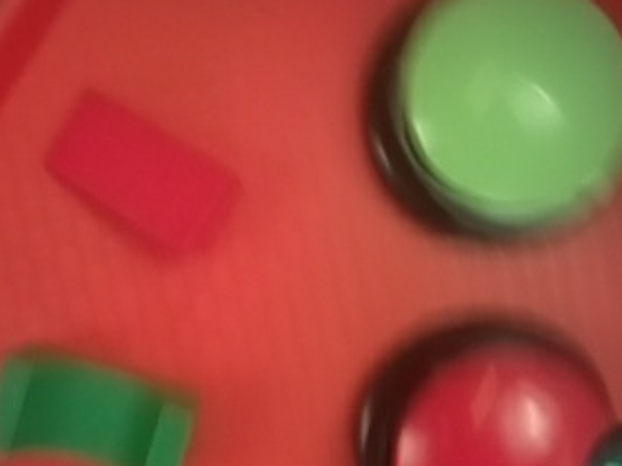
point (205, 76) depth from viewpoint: 0.252m
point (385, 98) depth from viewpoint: 0.252m
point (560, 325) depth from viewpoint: 0.253m
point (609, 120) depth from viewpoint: 0.227m
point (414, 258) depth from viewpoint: 0.252m
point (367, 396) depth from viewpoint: 0.248m
